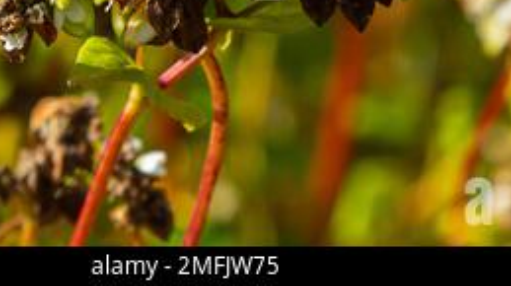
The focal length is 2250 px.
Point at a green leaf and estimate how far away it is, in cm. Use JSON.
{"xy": [127, 71], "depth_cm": 22.7}
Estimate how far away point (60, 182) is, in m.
0.250
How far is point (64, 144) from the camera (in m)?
0.250
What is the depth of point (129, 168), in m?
0.252
